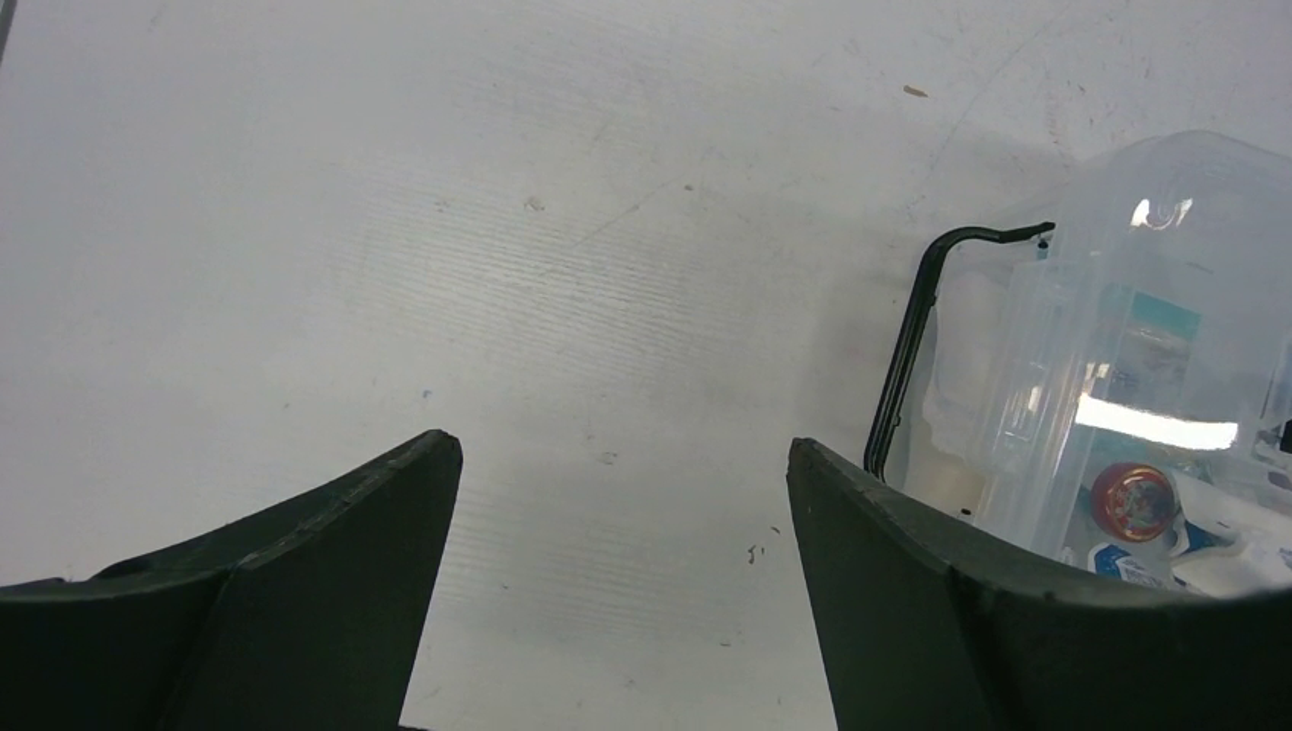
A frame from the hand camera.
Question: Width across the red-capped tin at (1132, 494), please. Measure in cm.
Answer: The red-capped tin at (1132, 494): about 2.7 centimeters.

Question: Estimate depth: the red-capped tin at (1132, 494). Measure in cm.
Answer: 21.3 centimeters or so.

